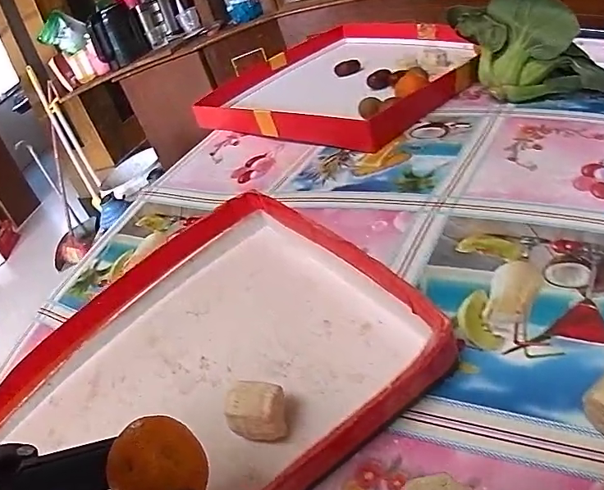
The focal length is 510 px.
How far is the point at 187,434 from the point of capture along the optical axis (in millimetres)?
157

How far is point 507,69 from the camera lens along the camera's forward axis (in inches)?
15.37

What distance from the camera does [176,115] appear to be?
166.6 centimetres

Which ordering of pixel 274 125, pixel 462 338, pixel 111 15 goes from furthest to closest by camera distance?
1. pixel 111 15
2. pixel 274 125
3. pixel 462 338

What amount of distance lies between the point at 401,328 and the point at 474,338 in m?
0.036

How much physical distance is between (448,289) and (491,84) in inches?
9.47

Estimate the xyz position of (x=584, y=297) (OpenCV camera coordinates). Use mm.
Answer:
(136, 21, 218)

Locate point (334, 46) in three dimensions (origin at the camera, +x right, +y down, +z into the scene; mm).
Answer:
(29, -279, 668)

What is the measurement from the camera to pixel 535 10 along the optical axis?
0.373m

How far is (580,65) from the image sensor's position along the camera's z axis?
0.365 meters

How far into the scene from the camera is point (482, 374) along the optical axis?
20.5 centimetres

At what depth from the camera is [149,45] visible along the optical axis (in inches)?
66.50

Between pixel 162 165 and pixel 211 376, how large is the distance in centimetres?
171.7

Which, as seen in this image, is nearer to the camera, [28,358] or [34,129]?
[28,358]

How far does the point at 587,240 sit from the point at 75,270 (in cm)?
39.6

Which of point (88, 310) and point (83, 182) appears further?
point (83, 182)

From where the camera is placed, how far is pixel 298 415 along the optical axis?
220 mm

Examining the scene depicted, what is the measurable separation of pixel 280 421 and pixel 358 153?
259 millimetres

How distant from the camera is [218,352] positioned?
273 millimetres

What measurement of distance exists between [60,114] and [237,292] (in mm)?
2025

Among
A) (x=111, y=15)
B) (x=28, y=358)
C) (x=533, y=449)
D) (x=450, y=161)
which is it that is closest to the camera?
(x=533, y=449)

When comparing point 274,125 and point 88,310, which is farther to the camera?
point 274,125

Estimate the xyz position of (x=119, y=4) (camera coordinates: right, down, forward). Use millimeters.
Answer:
(-682, -878, 1574)
